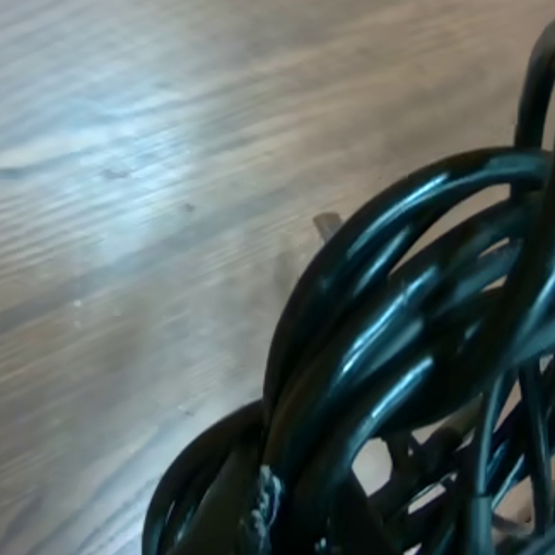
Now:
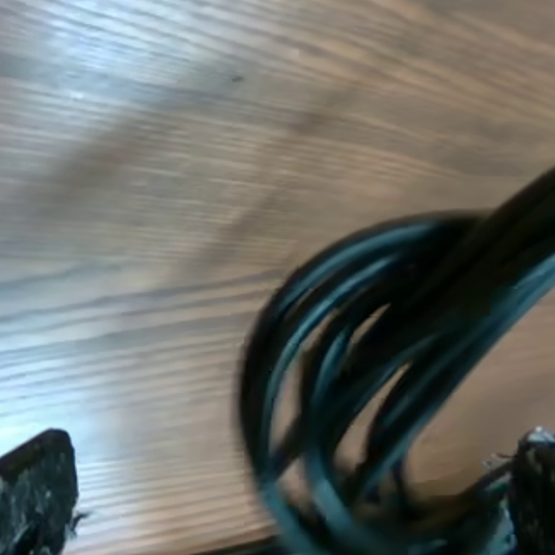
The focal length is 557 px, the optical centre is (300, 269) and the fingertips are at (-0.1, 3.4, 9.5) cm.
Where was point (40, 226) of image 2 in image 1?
[108, 417]
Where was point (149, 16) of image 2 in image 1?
[95, 210]
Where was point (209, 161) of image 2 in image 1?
[205, 286]
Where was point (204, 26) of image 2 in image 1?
[140, 188]
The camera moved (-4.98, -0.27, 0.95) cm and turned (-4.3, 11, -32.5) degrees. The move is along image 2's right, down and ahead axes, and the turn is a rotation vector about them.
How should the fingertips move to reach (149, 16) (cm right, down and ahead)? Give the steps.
In image 1: (95, 210)
Lens distortion: small
Corrected for the turn = (95, 210) rotated by (4.3, -11, 32.5) degrees = (49, 19)
Shift in x = 49 - 149 = -100 px
Pixels from centre = 49 - 300 = -251 px
Depth = (focal length * move right - pixels from centre * move ahead) / shift = (557 * (-4.98) - (-251) * 0.95) / (-100) = (-2773.86 - (-238.45)) / (-100) = -2535.41 / (-100) = 25.4 cm
Right of the camera = (x - centre x) * depth / focal length = (149 - 300) * 25.4 / 557 = -6.9 cm
Down from the camera = (y - centre y) * depth / focal length = (16 - 269) * 25.4 / 557 = -11.5 cm
Offset = (right, down, depth) - fingertips = (-6.9, -11.5, 25.4) - (-0.1, 3.4, 9.5) = (-6.8, -14.9, 15.9) cm
Between the fingers? no
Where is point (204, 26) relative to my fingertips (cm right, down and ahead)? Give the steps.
In image 1: (140, 188)
Lens distortion: small
Corrected for the turn = (140, 188) rotated by (4.3, -11, 32.5) degrees = (107, 28)
Shift in x = 107 - 204 = -97 px
Pixels from centre = 107 - 300 = -193 px
Depth = (focal length * move right - pixels from centre * move ahead) / shift = (557 * (-4.98) - (-193) * 0.95) / (-97) = (-2773.86 - (-183.35)) / (-97) = -2590.51 / (-97) = 26.7 cm
Right of the camera = (x - centre x) * depth / focal length = (204 - 300) * 26.7 / 557 = -4.6 cm
Down from the camera = (y - centre y) * depth / focal length = (26 - 269) * 26.7 / 557 = -11.6 cm
Offset = (right, down, depth) - fingertips = (-4.6, -11.6, 26.7) - (-0.1, 3.4, 9.5) = (-4.5, -15.0, 17.2) cm
Between the fingers? no
